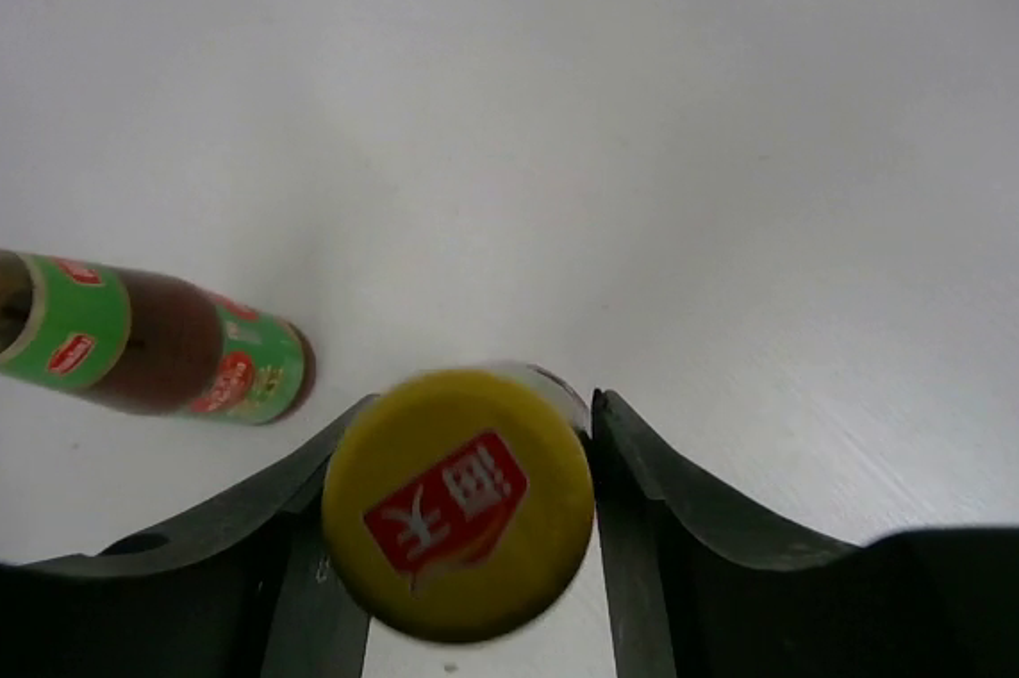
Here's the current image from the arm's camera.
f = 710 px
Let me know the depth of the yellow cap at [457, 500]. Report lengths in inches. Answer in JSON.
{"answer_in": 3.2}
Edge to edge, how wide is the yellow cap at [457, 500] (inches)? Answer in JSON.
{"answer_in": 1.3}
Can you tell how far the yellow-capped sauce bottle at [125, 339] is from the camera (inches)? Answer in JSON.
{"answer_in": 8.6}
